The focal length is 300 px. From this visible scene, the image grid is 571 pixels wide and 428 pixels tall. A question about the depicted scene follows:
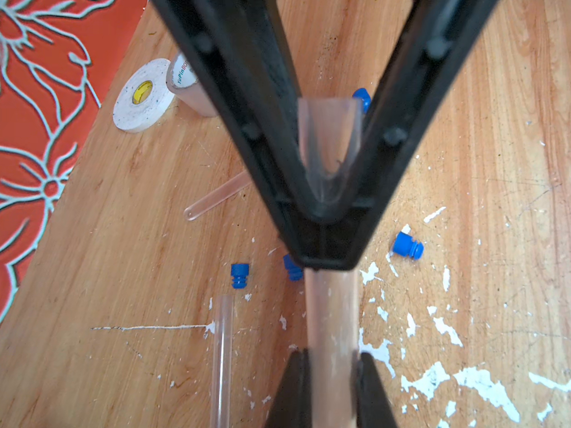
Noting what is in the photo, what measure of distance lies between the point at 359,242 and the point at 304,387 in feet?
0.134

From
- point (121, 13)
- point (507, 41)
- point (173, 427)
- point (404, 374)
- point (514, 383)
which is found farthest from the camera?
point (121, 13)

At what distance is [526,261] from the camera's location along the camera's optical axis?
0.591 feet

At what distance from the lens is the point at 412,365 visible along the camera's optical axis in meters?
0.202

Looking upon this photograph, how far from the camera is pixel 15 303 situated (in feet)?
1.635

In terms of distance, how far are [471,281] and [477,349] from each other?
4.1 cm

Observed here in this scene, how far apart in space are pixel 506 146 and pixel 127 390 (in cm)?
40.0

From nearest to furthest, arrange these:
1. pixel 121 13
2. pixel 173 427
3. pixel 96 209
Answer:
pixel 173 427 < pixel 96 209 < pixel 121 13

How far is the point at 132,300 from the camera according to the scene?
0.374 m

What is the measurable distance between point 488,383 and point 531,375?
0.025 meters

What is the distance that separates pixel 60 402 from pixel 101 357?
2.45 inches

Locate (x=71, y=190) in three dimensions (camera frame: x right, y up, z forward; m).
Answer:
(-0.318, 0.037, 0.531)

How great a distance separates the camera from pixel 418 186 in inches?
9.28

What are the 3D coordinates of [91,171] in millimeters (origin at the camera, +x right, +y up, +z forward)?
(-286, 63, 521)

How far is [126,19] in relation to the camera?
65.5 centimetres

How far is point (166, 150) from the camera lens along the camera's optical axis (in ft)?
1.443

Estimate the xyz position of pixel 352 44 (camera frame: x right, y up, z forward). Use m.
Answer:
(0.076, 0.179, 0.325)

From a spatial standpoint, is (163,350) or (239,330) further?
(163,350)

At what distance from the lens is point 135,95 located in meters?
0.518

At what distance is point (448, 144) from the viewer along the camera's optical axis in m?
0.232

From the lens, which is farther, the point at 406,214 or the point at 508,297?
the point at 406,214

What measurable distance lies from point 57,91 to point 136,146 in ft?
0.681

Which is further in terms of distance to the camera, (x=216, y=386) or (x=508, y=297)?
(x=216, y=386)
